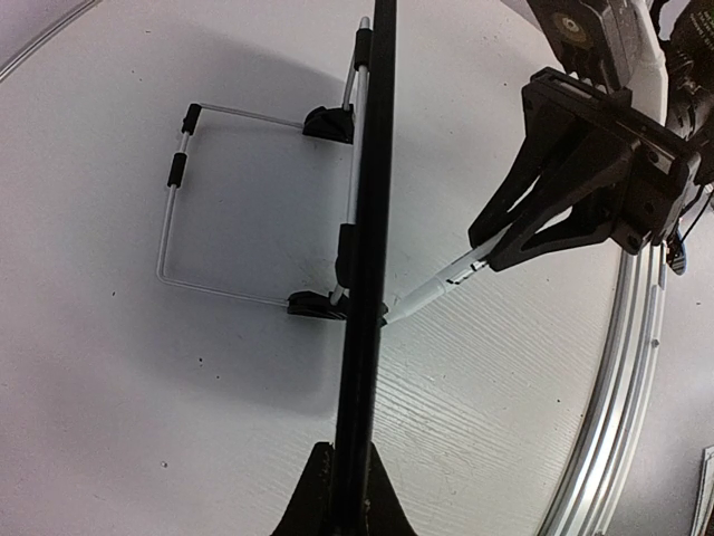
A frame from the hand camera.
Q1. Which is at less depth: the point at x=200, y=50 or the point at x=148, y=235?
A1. The point at x=148, y=235

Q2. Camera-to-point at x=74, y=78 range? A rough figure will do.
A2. 275 millimeters

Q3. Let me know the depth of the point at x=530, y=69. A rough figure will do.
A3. 455 millimeters

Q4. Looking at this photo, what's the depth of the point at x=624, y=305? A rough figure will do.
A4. 369 millimeters

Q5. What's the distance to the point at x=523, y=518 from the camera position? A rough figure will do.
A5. 272 millimeters

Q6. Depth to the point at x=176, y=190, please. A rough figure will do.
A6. 275 millimeters

